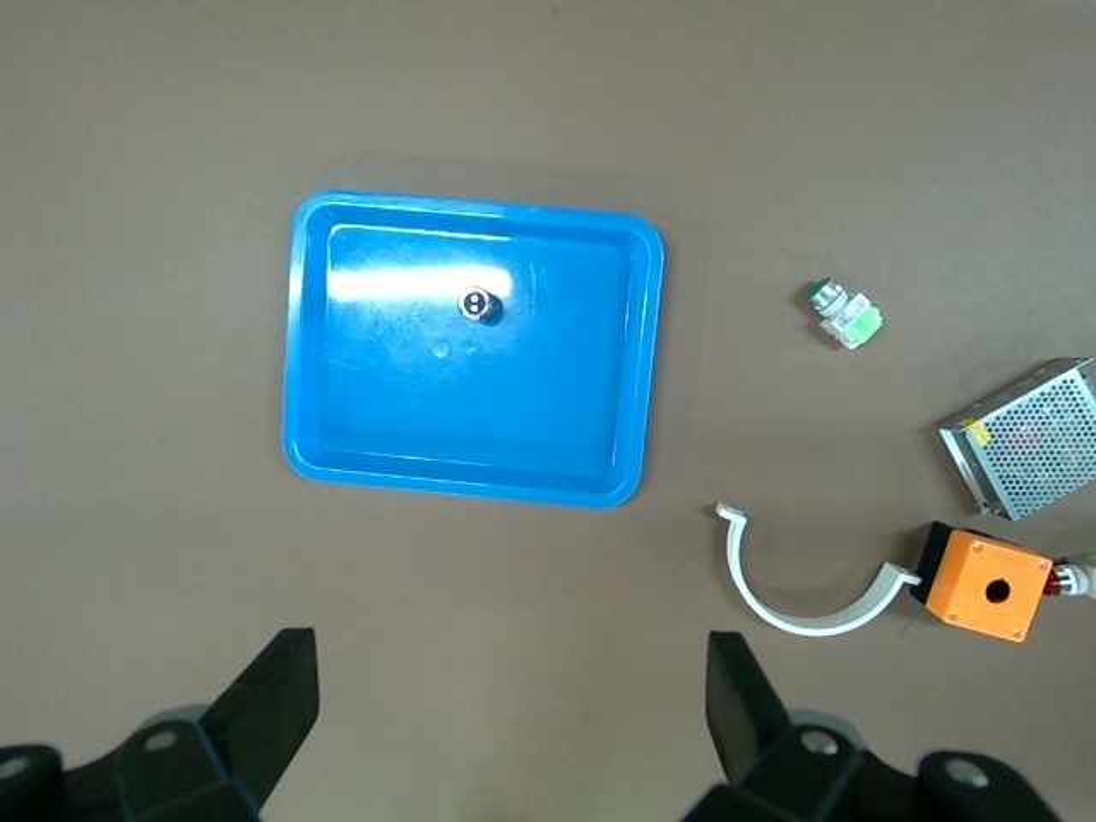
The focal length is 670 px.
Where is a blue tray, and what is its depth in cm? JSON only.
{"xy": [326, 428], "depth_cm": 63.8}
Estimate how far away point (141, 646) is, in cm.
66.7
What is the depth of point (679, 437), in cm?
62.6
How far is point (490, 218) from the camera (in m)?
0.583
